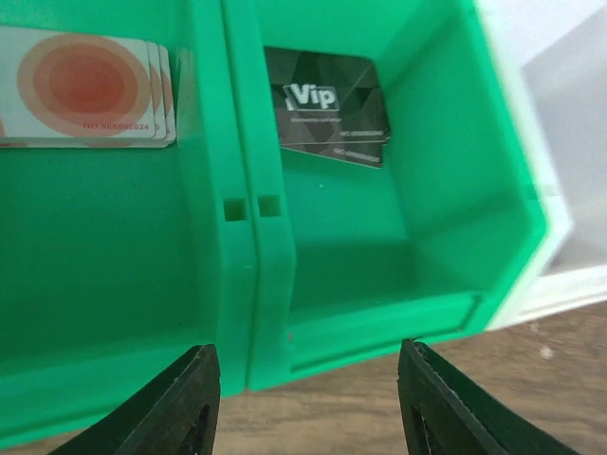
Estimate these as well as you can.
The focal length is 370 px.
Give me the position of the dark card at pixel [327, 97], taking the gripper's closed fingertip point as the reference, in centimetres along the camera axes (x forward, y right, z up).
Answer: (11.5, 1.1, 11.0)
